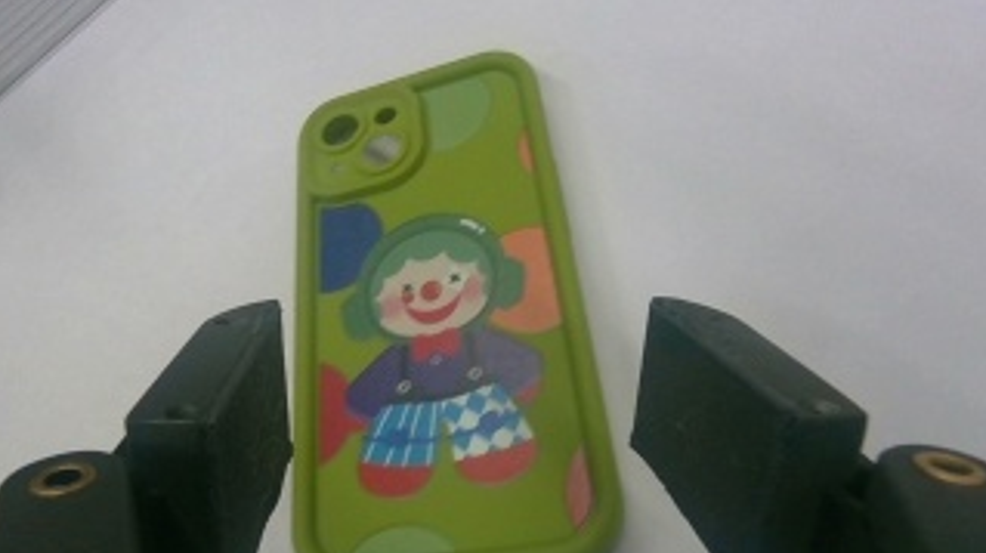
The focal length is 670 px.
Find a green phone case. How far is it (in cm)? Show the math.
Position in the image: (452, 325)
Endpoints: (298, 343), (580, 308)
Size in the image = √((580 − 298)² + (343 − 308)²) = 284 px
Physical size ≈ 7.3 cm
Depth = focal length × physical size / size in the image = 670 × 7.3 / 284 = 17.2 cm
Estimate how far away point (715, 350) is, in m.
0.087
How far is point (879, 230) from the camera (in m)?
0.156
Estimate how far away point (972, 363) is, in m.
0.139
